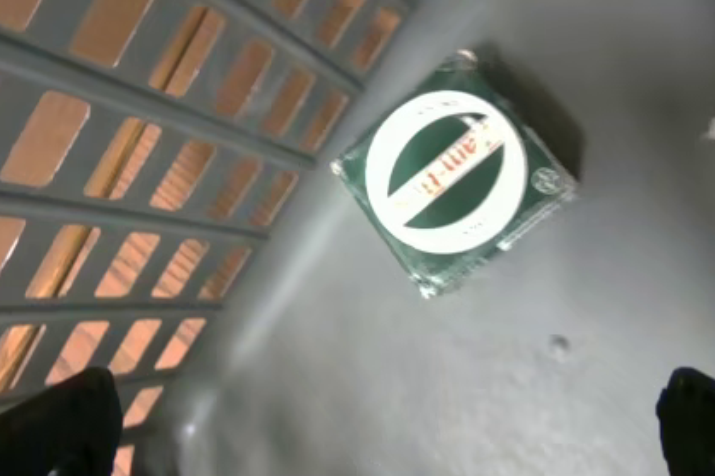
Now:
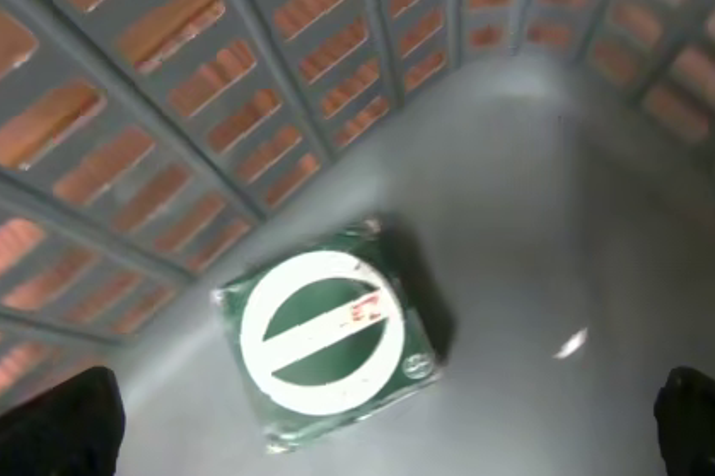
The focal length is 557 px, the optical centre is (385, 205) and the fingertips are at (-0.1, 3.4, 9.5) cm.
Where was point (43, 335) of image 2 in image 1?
[196, 233]
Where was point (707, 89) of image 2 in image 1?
out of view
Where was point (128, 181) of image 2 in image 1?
[213, 65]
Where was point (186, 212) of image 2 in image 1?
[281, 90]
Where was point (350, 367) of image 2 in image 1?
[479, 198]
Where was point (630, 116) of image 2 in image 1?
out of view
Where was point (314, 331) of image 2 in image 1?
[435, 174]
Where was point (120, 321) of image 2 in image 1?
[257, 214]
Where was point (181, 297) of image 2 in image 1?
[305, 181]
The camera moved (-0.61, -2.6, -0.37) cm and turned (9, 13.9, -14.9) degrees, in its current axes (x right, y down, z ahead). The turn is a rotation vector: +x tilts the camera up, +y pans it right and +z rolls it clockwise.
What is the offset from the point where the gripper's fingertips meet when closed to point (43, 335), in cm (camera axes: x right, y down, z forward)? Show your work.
In image 1: (196, 233)
Lens distortion: small
Without the rotation = (196, 233) rotated by (-9, -13.9, 14.9) degrees = (12, 254)
Disparity in y = 254 - 335 = -81 px
Pixels from centre = 254 - 205 = 49 px
Depth = (focal length · move down - pixels from centre · move ahead) / disparity = (557 · (-2.6) - 49 · (-0.37)) / (-81) = (-1448.2 - (-18.13)) / (-81) = -1430.07 / (-81) = 17.7 cm
Right of the camera = (x - centre x) · depth / focal length = (43 - 385) · 17.7 / 557 = -10.9 cm
Down from the camera = (y - centre y) · depth / focal length = (335 - 205) · 17.7 / 557 = 4.1 cm
Offset = (right, down, depth) - fingertips = (-10.9, 4.1, 17.7) - (-0.1, 3.4, 9.5) = (-10.8, 0.7, 8.2) cm
Would closing now pinch that exact spot? no
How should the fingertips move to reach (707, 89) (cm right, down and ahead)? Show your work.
In image 1: out of view, so can't triangulate
Depth by eye ≈ 19.3 cm
Right of the camera ≈ 11.3 cm
Down from the camera ≈ -4.1 cm
Offset = (right, down, depth) - fingertips = (11.3, -4.1, 19.3) - (-0.1, 3.4, 9.5) = (11.4, -7.5, 9.8) cm
Would closing now pinch that exact spot? no
